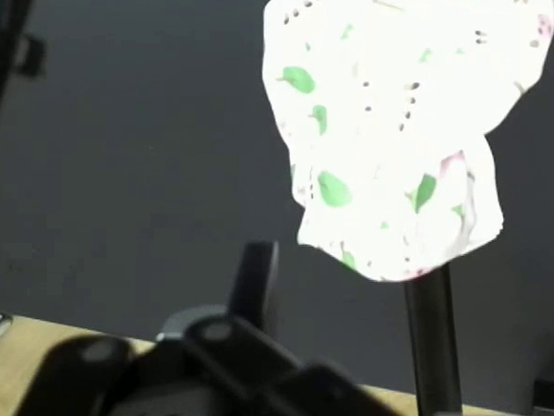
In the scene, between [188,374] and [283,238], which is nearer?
[188,374]

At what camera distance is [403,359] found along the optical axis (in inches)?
21.94

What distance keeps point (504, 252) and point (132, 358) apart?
0.43 m

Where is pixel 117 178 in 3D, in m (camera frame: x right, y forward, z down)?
(-0.137, 0.600, -0.025)

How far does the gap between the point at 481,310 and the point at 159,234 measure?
0.28 m

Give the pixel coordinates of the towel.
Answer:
[406,62]

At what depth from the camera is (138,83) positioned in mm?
558

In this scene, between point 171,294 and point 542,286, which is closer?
point 542,286

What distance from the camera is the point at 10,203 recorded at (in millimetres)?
657

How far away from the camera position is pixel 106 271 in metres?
0.64

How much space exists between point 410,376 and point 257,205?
0.626 ft

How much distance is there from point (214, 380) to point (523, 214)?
1.362ft

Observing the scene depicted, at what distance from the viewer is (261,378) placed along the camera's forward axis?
0.333 ft

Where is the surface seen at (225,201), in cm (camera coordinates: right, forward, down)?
(-4.2, 56.7, -0.5)

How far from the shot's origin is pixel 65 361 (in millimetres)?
109

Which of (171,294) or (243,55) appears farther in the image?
(171,294)

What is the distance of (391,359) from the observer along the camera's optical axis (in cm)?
56.1

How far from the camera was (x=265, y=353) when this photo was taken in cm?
11.1
